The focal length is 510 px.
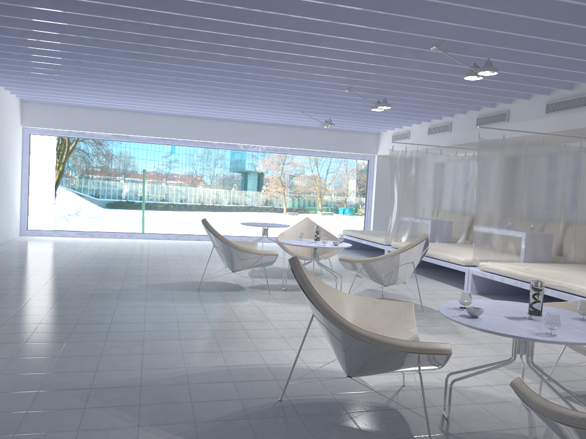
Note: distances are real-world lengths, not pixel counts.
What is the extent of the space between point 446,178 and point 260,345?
5786mm

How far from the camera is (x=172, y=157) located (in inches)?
457

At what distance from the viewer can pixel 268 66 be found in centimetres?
566

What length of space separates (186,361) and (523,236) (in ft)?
15.4

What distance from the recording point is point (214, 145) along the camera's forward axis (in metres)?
10.2

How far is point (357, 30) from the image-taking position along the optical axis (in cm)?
444

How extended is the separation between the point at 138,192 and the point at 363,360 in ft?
32.8

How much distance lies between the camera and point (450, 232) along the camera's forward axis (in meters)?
8.43

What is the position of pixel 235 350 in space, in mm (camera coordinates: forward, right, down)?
(3429, -389, 883)

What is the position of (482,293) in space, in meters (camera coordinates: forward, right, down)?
(6.03, 2.25, 0.88)

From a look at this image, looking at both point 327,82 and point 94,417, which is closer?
point 94,417

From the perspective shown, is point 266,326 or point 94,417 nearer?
point 94,417

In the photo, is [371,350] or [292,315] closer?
[371,350]

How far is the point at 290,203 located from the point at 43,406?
10.2m

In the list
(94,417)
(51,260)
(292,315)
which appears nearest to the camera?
(94,417)

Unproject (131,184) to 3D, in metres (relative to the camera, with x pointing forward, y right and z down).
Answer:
(11.41, -3.62, -0.79)

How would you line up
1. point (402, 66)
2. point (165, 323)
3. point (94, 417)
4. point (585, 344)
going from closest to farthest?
point (585, 344) < point (94, 417) < point (165, 323) < point (402, 66)

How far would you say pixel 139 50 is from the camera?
529cm

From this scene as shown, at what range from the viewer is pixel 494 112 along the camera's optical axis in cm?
727

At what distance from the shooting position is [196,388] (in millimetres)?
2733

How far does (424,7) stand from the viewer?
12.6ft

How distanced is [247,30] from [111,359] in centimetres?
301

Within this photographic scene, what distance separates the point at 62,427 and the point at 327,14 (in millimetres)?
3350
